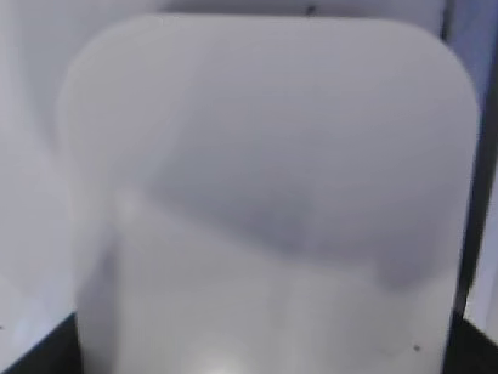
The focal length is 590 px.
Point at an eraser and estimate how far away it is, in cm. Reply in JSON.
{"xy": [270, 276], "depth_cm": 9.6}
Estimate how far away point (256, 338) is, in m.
0.100
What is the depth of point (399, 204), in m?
0.093
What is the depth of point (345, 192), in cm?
9.2
